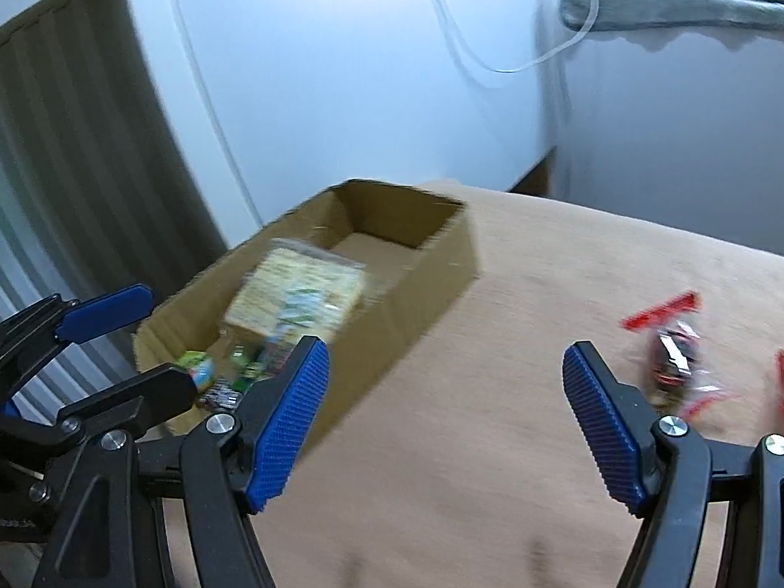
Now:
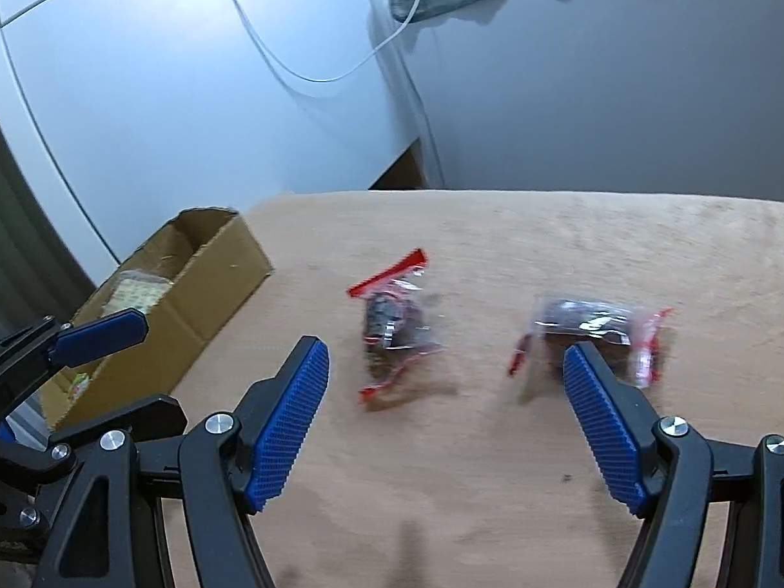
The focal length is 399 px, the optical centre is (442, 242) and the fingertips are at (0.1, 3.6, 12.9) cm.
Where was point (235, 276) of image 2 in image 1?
[450, 275]
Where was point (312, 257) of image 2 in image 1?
[532, 268]
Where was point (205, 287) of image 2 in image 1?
[424, 285]
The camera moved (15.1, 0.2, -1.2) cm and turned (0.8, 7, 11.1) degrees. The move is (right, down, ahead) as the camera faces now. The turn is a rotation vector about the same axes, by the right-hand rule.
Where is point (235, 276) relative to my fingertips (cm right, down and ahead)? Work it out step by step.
Match in image 1: (450, 275)
Lens distortion: too large to triangulate
Estimated depth ≈ 30.4 cm
Right of the camera ≈ -17.5 cm
Down from the camera ≈ 2.9 cm
Offset = (right, down, depth) − fingertips = (-17.5, 2.9, 30.4) − (0.1, 3.6, 12.9) = (-17.6, -0.7, 17.5) cm
Between the fingers? no
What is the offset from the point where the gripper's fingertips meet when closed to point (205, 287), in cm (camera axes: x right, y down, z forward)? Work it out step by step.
Match in image 1: (424, 285)
Lens distortion: too large to triangulate
Estimated depth ≈ 27.7 cm
Right of the camera ≈ -18.9 cm
Down from the camera ≈ 3.6 cm
Offset = (right, down, depth) − fingertips = (-18.9, 3.6, 27.7) − (0.1, 3.6, 12.9) = (-19.0, 0.0, 14.8) cm
Between the fingers? no
